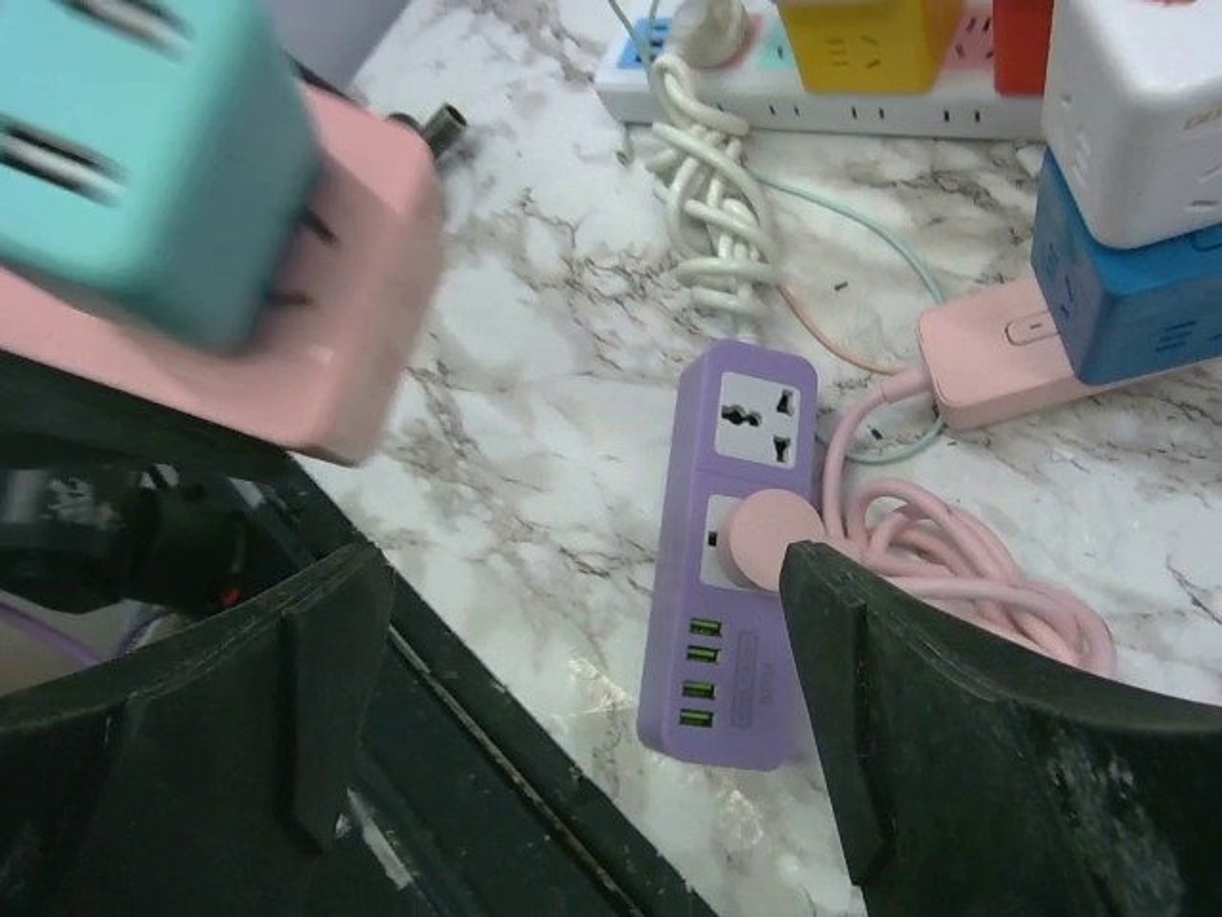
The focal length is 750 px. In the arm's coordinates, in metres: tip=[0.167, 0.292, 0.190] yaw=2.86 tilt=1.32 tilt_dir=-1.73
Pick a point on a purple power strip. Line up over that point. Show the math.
Purple power strip: at (718, 682)
Going straight down, the gripper lands at: (775, 664)
Error right in the image ≈ -0.018 m
Error up in the image ≈ -0.006 m
Image right, in the arm's axes = (cos(yaw), sin(yaw)) = (cos(2.86), sin(2.86)) = (-0.961, 0.278)
Image up, in the arm's axes = (-sin(yaw), cos(yaw)) = (-0.278, -0.961)
Move = error right × image right + error up × image up = -0.018 × (-0.961, 0.278) + (-0.006) × (-0.278, -0.961) = (0.019, 0.001) m
New position = tip + move = (0.167, 0.292) + (0.019, 0.001) = (0.186, 0.293) m
Distance to move = √(0.019² + 0.001²) = 0.019 m
Lined up before the move (within 0.02 m)? 0.019 < 0.02, so yes
